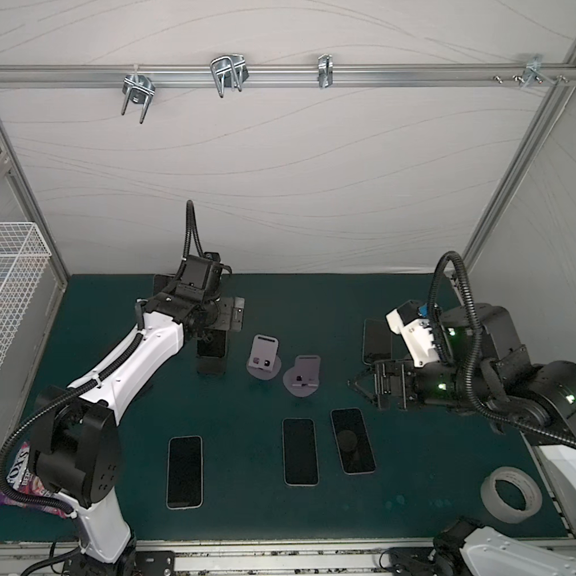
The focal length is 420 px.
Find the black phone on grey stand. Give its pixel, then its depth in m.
(299, 436), 0.935 m
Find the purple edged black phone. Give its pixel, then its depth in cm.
(353, 434), 95.0 cm
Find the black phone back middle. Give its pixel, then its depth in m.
(209, 346), 1.009 m
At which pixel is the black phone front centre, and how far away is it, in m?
(185, 491), 0.846 m
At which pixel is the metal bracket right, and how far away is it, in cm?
(534, 69), 78.5 cm
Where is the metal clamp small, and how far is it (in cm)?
(326, 75), 79.9 cm
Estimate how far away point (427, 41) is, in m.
0.802
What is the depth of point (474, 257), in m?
1.201
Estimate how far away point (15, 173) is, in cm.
97.7
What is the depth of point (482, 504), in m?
0.835
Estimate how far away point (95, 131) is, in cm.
92.4
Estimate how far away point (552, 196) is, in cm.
92.0
